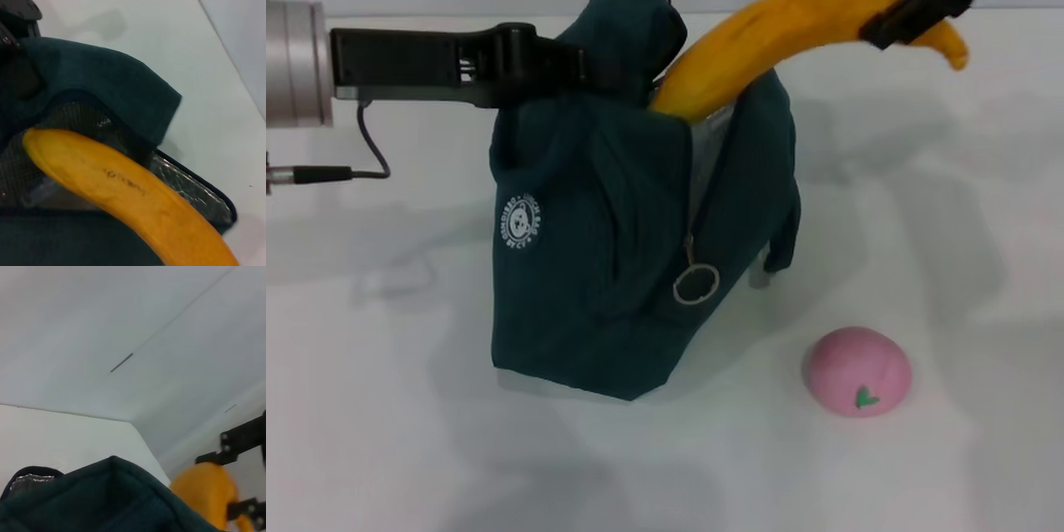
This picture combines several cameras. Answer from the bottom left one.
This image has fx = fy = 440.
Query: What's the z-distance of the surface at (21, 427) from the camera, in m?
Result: 0.570 m from the camera.
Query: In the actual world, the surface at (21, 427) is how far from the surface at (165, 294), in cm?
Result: They're about 24.9 cm apart.
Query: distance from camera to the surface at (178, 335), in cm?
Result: It's 67.7 cm away.
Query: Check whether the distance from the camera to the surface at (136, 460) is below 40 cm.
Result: no
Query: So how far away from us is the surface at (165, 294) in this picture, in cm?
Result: Looks like 55.2 cm.
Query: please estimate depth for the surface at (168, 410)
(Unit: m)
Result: About 0.997 m.
